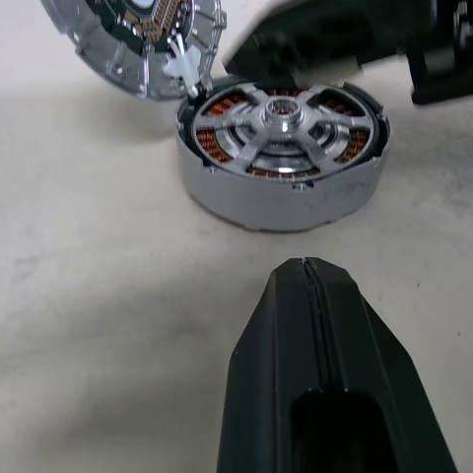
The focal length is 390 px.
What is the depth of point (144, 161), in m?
0.194
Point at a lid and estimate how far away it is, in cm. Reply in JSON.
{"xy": [154, 48], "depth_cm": 16.7}
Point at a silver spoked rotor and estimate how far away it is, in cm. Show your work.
Pixel: (254, 132)
Edges: (191, 130), (376, 135)
Apparent size = √((376 − 191)² + (135 − 130)²) = 185 px
Real size ≈ 8.0 cm
Distance from the camera = focal length × real size / apparent size = 390 × 8.0 / 185 = 16.9 cm
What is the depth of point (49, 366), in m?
0.124
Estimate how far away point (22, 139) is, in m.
0.203
